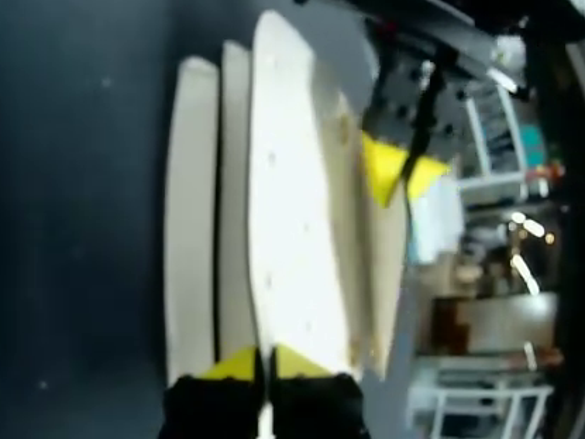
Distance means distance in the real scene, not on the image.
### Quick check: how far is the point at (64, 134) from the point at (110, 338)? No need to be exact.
Around 8 cm

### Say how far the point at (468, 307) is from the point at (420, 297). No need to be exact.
Around 74 cm

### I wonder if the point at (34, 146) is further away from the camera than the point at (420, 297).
No

